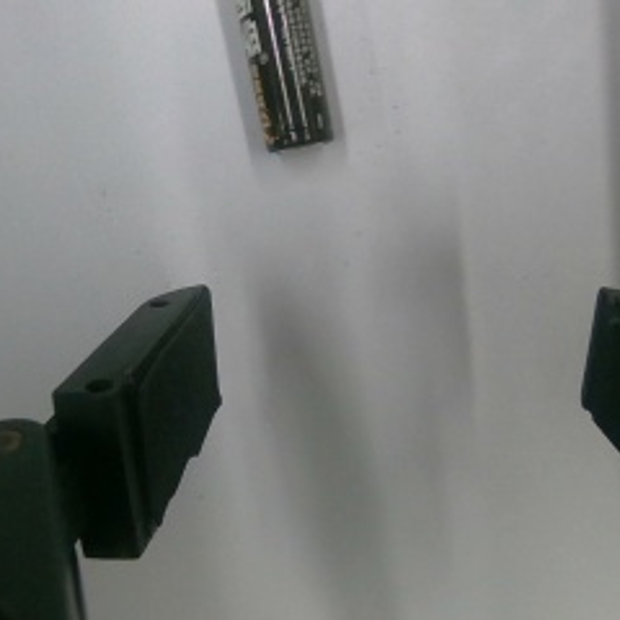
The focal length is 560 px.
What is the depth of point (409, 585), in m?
0.153
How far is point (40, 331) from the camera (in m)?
0.128
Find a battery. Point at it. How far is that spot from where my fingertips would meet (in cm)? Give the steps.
Where the fingertips would meet: pixel (399, 342), depth: about 11.2 cm
Battery: pixel (288, 71), depth: about 10.7 cm
Ahead = object depth - fingertip depth = 10.7 - 11.2 = -0.5 cm
Right of the fingertips: about -2.2 cm
Down from the fingertips: about -5.2 cm
Straight-line distance = sqrt(ahead^2 + right^2 + down^2) = sqrt((-0.5)^2 + (-2.2)^2 + (-5.2)^2) = 5.7 cm
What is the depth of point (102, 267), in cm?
12.6
